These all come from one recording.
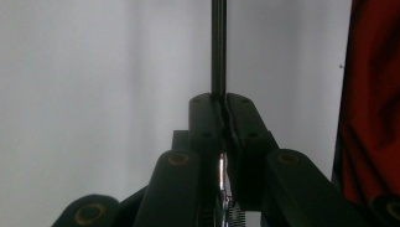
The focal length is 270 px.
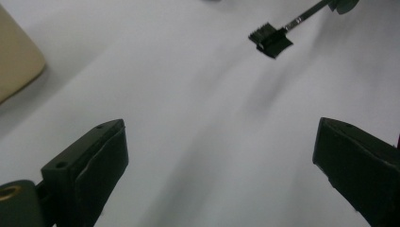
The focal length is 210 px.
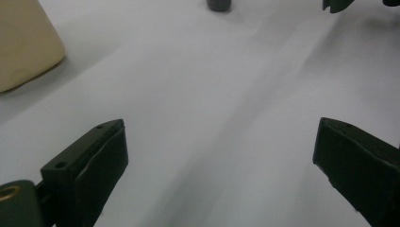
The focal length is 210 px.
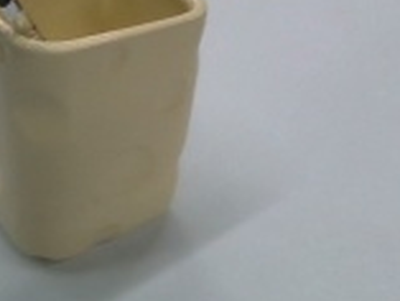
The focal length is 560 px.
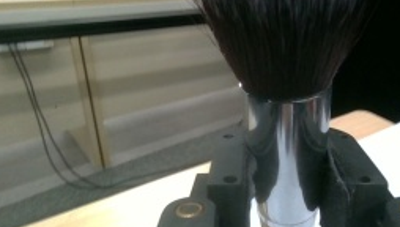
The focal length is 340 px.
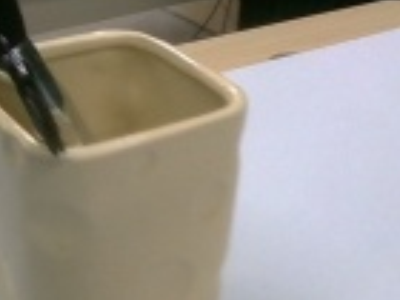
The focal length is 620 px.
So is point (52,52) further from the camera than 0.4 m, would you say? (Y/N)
N
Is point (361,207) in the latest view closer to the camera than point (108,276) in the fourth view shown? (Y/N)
N
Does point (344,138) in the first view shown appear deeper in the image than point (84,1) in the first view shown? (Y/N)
Y
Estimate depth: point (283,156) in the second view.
0.166 m
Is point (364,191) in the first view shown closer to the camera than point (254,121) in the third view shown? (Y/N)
N
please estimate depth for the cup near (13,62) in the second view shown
0.162 m
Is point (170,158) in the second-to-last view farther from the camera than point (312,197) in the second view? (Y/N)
Y
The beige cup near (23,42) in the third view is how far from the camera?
0.170 m
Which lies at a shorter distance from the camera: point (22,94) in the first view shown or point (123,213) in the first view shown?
Point (123,213) in the first view shown
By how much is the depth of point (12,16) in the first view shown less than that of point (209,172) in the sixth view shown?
0.064 m
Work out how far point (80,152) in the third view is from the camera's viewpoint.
0.065 m
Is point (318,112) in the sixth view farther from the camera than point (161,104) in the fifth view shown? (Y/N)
N
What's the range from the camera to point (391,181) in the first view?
0.211 m
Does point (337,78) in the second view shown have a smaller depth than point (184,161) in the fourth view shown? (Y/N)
Y
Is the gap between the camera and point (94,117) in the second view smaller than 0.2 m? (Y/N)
Y
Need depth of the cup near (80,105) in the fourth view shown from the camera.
0.184 m
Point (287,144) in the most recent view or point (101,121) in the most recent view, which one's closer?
Point (101,121) in the most recent view
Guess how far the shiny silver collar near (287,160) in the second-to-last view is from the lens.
0.081 m
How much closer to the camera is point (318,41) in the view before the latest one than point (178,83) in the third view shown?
0.137 m
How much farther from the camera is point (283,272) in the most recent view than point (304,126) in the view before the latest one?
0.223 m
